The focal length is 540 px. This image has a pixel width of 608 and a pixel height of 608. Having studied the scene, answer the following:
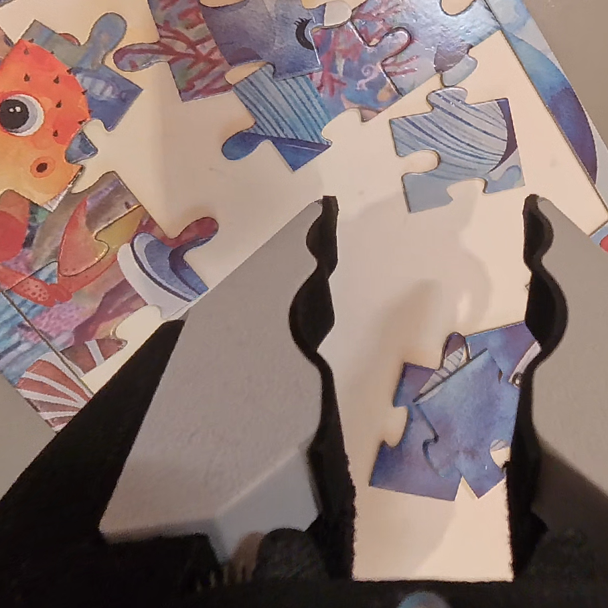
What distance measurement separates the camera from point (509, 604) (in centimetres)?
5.1

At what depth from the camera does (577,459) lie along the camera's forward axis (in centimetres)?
6.4

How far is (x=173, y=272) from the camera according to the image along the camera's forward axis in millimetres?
193

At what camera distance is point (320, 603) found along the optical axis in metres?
0.055

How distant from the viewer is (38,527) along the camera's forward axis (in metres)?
0.072

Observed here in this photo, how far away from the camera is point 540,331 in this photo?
0.336ft

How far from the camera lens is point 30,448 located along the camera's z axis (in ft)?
0.656

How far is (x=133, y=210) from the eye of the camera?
7.48 inches

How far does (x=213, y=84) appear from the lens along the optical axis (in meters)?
0.184
